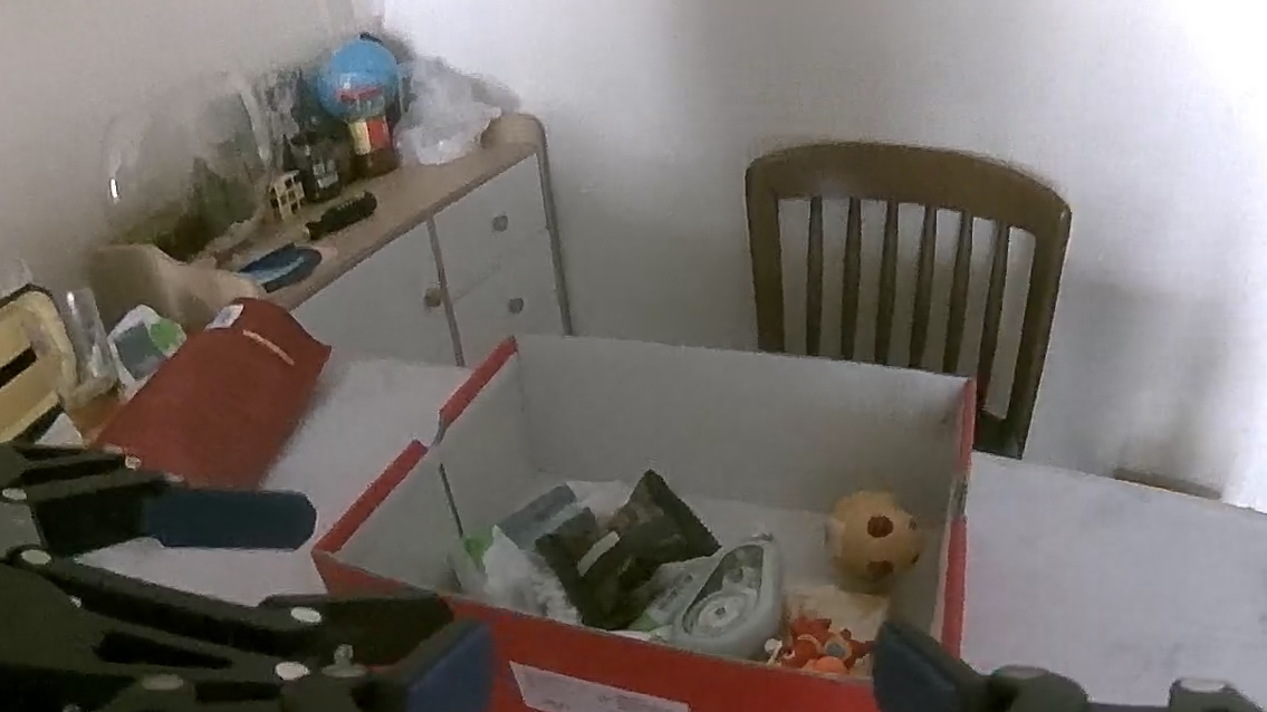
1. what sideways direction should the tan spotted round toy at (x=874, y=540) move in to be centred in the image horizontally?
left
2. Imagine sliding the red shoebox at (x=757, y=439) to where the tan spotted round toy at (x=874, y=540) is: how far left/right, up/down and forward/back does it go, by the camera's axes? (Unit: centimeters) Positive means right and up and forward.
[5.1, -5.0, -8.7]
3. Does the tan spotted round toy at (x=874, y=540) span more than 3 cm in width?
yep
